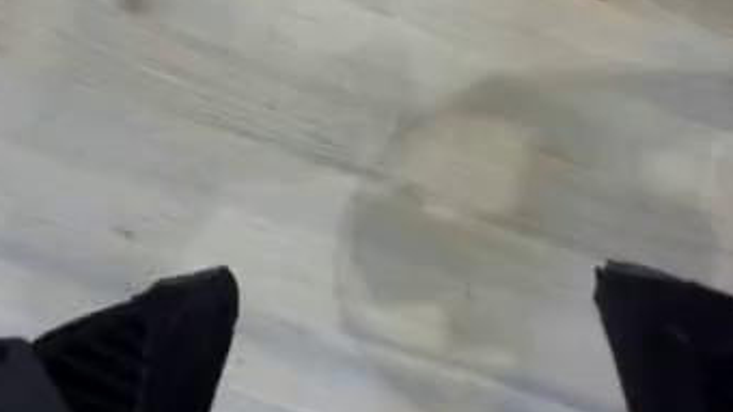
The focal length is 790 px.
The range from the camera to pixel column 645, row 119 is 436 mm.
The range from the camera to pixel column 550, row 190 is 445 mm.
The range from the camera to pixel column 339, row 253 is 458 mm.
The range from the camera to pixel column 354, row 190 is 453 mm.
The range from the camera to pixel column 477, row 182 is 447 mm.
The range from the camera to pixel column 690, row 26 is 429 mm.
